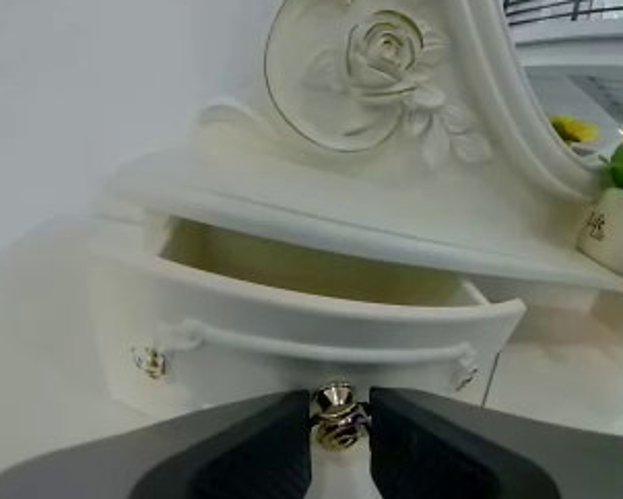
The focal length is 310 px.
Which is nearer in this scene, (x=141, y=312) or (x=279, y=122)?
(x=141, y=312)

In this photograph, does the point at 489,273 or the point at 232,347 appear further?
the point at 489,273

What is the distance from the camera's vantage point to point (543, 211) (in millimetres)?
289

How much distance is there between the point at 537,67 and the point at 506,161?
420.5cm

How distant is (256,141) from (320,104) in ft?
0.176

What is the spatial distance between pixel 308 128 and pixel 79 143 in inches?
9.85

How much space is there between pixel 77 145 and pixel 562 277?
0.447 metres

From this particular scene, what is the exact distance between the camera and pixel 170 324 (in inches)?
4.05

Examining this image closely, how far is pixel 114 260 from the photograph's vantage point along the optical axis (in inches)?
3.89

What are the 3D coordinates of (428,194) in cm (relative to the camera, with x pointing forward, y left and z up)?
(26.0, -10.3, 4.9)

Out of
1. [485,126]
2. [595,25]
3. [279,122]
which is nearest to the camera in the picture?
[279,122]

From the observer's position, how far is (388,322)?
0.100m

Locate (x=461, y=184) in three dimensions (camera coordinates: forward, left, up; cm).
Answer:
(26.3, -13.8, 6.0)

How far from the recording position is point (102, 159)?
0.287 metres

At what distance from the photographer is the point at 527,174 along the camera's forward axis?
0.263m

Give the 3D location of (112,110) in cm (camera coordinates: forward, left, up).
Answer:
(27.1, 20.2, 13.6)

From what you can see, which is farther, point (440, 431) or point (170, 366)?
point (170, 366)

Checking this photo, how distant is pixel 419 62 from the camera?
20.9 cm

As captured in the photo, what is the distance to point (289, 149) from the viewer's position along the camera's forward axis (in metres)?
0.222

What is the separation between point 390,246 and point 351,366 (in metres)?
0.047

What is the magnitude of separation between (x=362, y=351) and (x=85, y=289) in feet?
0.637

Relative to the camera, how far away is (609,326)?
32.2cm

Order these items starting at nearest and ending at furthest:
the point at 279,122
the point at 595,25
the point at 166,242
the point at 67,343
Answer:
the point at 166,242
the point at 67,343
the point at 279,122
the point at 595,25
